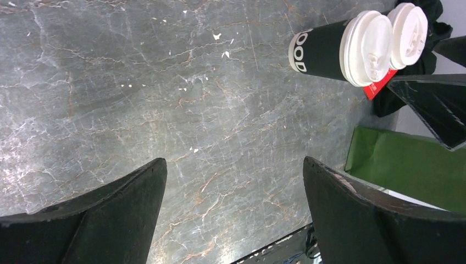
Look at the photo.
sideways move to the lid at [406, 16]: Right 230 mm
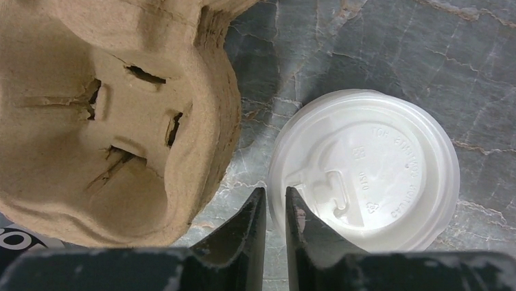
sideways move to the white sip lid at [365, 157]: Right 46 mm
